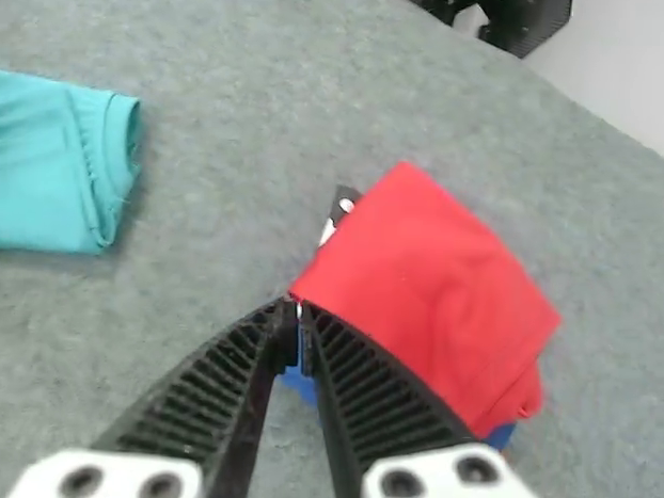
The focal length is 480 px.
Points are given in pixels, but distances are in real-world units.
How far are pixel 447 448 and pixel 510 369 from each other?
0.23m

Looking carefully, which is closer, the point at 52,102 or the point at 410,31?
the point at 52,102

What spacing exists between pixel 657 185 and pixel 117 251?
1.719 ft

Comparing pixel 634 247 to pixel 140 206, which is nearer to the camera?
pixel 140 206

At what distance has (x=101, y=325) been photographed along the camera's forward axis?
0.32 meters

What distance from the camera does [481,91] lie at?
465 millimetres

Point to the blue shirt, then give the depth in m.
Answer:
(506, 433), 0.315 m

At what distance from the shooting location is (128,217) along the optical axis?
0.34 metres

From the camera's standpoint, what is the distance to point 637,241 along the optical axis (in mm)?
486

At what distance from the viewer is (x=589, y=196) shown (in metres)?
0.48

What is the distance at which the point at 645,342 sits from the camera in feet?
1.51

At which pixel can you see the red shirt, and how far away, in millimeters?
(431,282), 304 millimeters

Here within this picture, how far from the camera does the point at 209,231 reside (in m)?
0.35

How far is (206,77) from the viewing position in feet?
1.24

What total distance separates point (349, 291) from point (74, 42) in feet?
0.90

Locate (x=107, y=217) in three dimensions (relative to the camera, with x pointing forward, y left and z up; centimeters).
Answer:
(31.3, 14.5, 2.1)

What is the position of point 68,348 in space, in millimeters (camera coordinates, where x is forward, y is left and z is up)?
(307, 166, -63)

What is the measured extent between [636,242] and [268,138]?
37.6 centimetres
